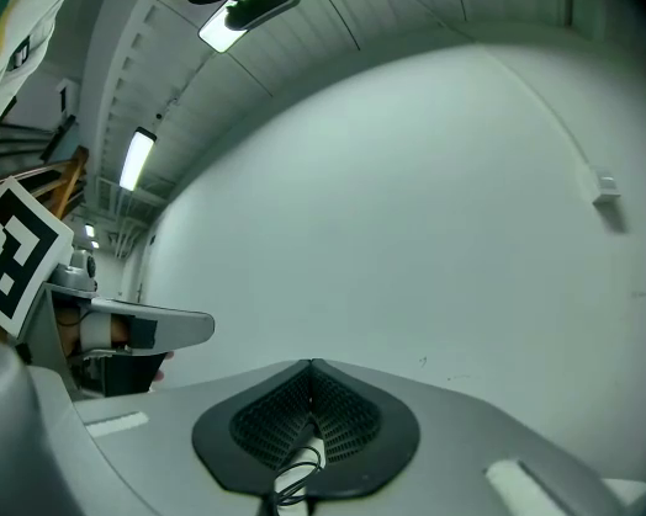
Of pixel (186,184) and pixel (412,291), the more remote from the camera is pixel (186,184).
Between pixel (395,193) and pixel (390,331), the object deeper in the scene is pixel (395,193).
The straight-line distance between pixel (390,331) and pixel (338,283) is 175 millimeters.
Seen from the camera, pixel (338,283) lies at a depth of 482 millimeters.
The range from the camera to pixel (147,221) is 2799 millimeters.
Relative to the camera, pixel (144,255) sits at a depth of 2301 millimeters.
